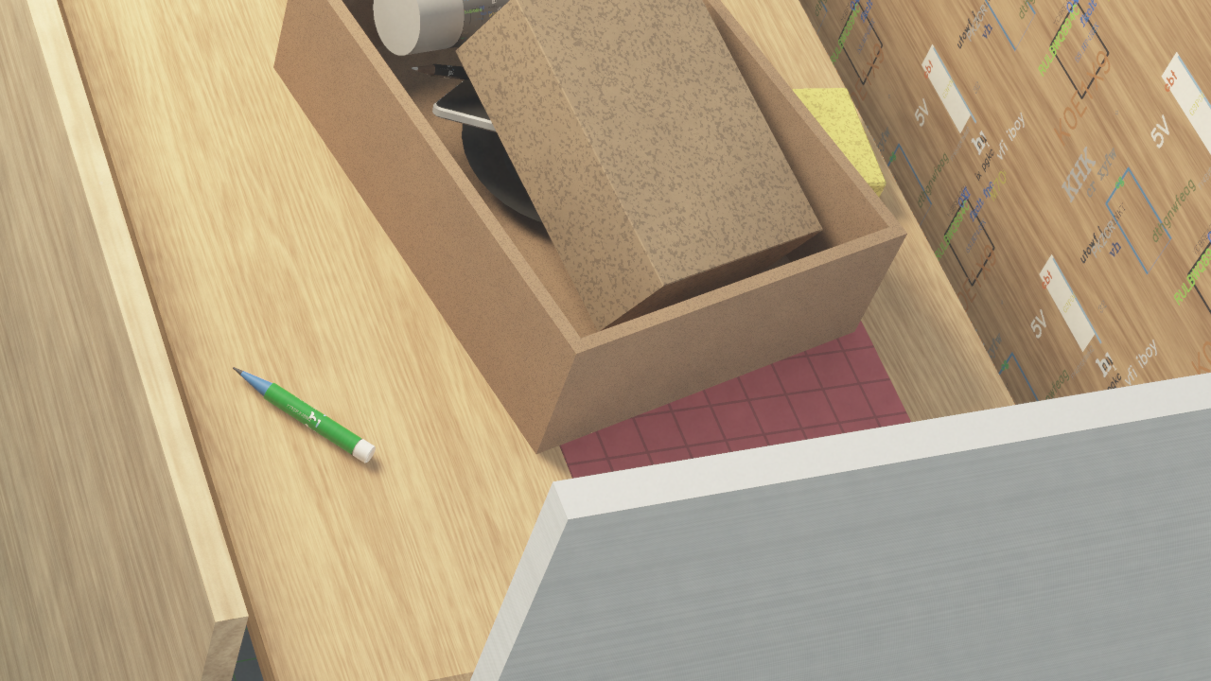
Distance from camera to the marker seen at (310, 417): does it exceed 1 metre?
yes

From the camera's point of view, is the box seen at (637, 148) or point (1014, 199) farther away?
point (1014, 199)

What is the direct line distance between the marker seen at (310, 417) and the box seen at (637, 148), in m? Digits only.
0.3

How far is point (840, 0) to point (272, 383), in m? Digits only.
1.2

